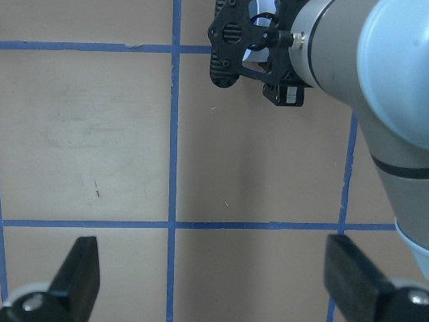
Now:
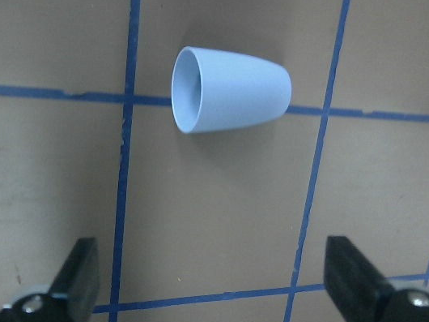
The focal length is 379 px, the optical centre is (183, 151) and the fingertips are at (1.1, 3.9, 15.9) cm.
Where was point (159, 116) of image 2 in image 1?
[201, 62]
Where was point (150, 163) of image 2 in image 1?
[197, 102]
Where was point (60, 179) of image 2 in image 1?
[125, 114]
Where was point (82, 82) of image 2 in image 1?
[139, 37]
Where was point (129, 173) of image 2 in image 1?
[179, 110]
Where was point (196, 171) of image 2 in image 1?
[237, 109]
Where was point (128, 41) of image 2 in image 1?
[173, 2]
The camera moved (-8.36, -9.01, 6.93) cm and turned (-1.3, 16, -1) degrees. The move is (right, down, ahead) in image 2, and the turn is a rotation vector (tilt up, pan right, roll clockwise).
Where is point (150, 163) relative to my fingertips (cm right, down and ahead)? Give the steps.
Same point in image 1: (197, 102)
Lens distortion: small
With the camera's turn undone = (197, 102) rotated by (1.3, -16, 1) degrees = (90, 91)
Disparity in y = 91 - 163 = -72 px
Pixels from centre = 91 - 151 = -60 px
Depth = (focal length * move down - pixels from centre * move ahead) / disparity = (379 * (-9.01) - (-60) * 6.93) / (-72) = (-3414.79 - (-415.8)) / (-72) = -2998.99 / (-72) = 41.7 cm
Right of the camera = (x - centre x) * depth / focal length = (150 - 183) * 41.7 / 379 = -3.6 cm
Down from the camera = (y - centre y) * depth / focal length = (163 - 151) * 41.7 / 379 = 1.3 cm
Offset = (right, down, depth) - fingertips = (-3.6, 1.3, 41.7) - (1.1, 3.9, 15.9) = (-4.7, -2.6, 25.8) cm
Between the fingers? no
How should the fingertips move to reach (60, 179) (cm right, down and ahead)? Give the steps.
Same point in image 1: (125, 114)
Lens distortion: small
With the camera's turn undone = (125, 114) rotated by (1.3, -16, 1) degrees = (9, 100)
Disparity in y = 100 - 179 = -79 px
Pixels from centre = 100 - 151 = -51 px
Depth = (focal length * move down - pixels from centre * move ahead) / disparity = (379 * (-9.01) - (-51) * 6.93) / (-79) = (-3414.79 - (-353.43)) / (-79) = -3061.36 / (-79) = 38.8 cm
Right of the camera = (x - centre x) * depth / focal length = (60 - 183) * 38.8 / 379 = -12.6 cm
Down from the camera = (y - centre y) * depth / focal length = (179 - 151) * 38.8 / 379 = 2.9 cm
Offset = (right, down, depth) - fingertips = (-12.6, 2.9, 38.8) - (1.1, 3.9, 15.9) = (-13.7, -1.0, 22.9) cm
Between the fingers? no
